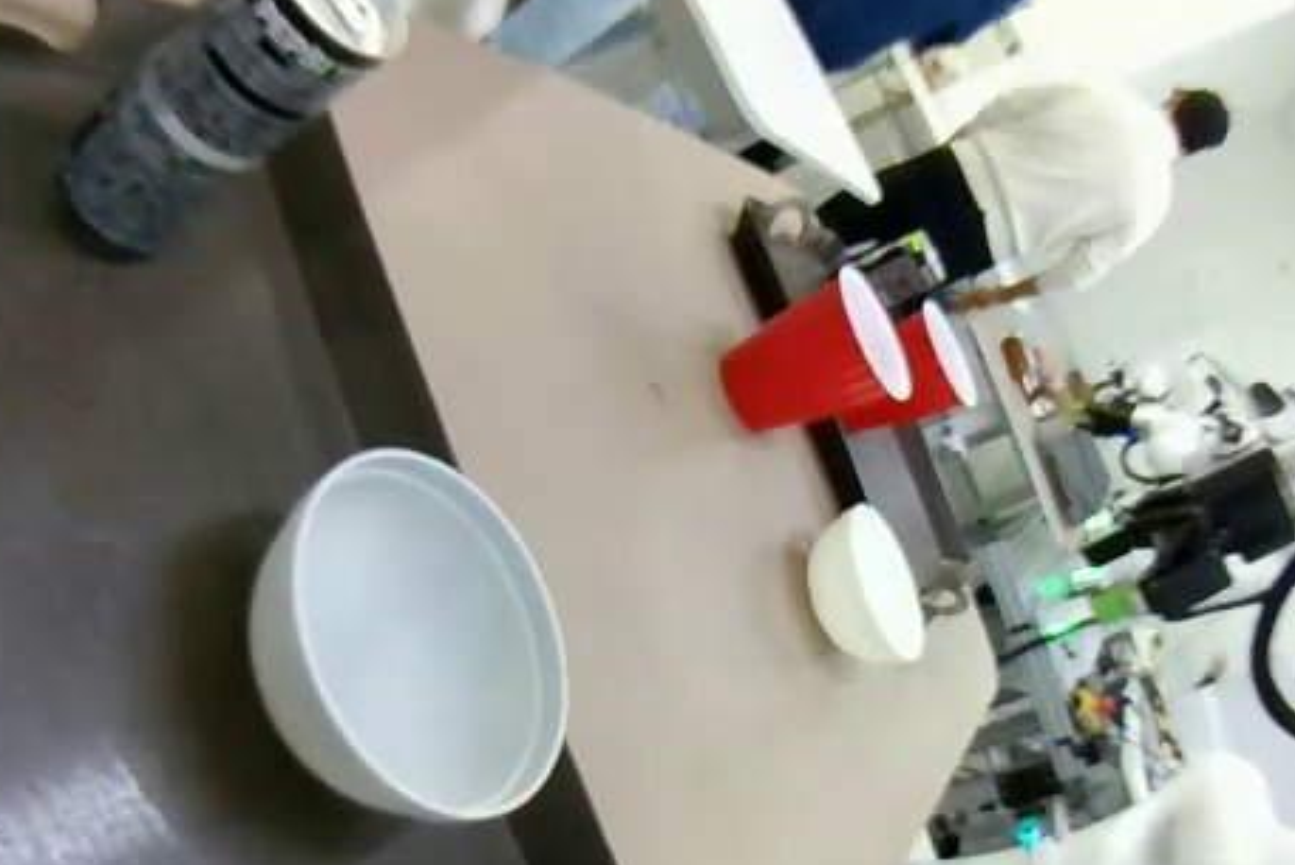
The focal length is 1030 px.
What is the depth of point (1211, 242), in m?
3.538
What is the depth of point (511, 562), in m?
0.346
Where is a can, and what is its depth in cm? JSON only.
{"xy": [301, 18], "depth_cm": 21.6}
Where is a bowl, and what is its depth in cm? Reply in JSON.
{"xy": [403, 619], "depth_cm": 33.6}
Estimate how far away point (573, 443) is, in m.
0.501
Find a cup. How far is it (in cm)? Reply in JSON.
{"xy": [826, 358], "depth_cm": 64.8}
